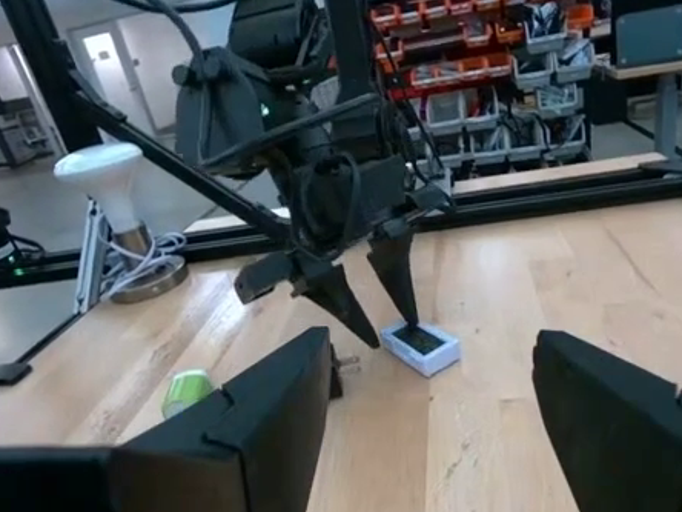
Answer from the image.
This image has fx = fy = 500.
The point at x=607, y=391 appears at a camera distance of 3 in.
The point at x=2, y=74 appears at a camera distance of 177 in.
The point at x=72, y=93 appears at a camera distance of 24 in.
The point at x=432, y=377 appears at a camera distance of 14 in.
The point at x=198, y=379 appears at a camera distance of 15 in.
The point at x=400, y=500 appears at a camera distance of 11 in.
